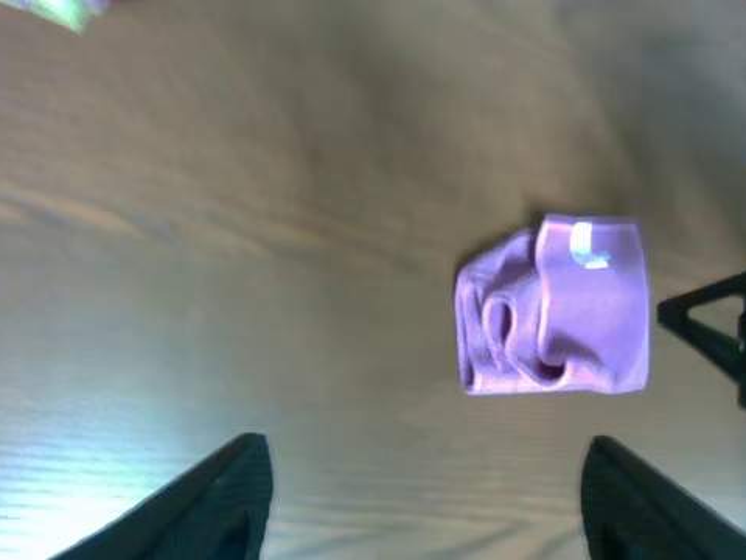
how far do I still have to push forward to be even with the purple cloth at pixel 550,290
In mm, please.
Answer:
I'd say 274 mm.
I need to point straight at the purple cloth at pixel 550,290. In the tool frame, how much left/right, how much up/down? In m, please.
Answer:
You'd move 0.098 m to the right and 0.104 m down.
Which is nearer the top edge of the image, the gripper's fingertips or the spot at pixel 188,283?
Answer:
The spot at pixel 188,283 is nearer the top of the image than the gripper's fingertips.
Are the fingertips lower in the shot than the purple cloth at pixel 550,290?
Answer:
Yes.
